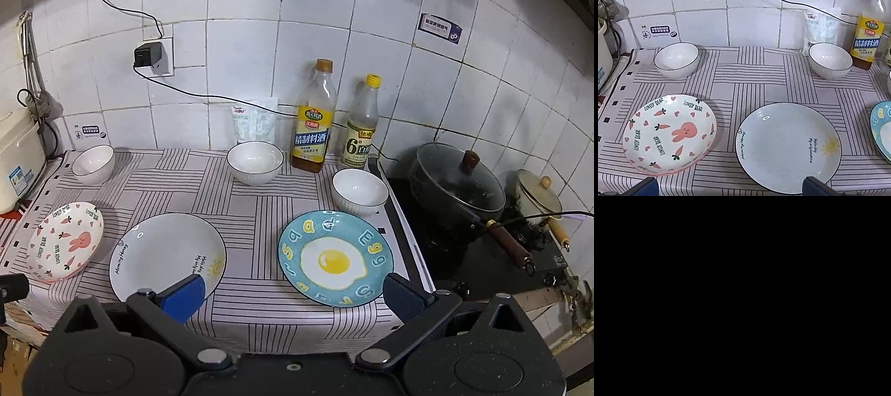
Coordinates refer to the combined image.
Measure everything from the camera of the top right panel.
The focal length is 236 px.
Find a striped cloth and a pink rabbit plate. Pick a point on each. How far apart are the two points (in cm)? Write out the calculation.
Striped cloth: pixel (725, 78), depth ≈ 58.1 cm
Pink rabbit plate: pixel (670, 134), depth ≈ 47.9 cm
Offset across the image ≈ 17.9 cm
Depth offset = 58.1 - 47.9 = 10.2 cm
Distance = √(offset across the image² + depth offset²) = √(17.9² + 10.2²) = 20.6 cm
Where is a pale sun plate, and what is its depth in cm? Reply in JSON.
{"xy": [788, 147], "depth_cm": 43.6}
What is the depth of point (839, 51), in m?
0.558
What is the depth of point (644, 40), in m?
0.690
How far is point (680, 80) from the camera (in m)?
0.590
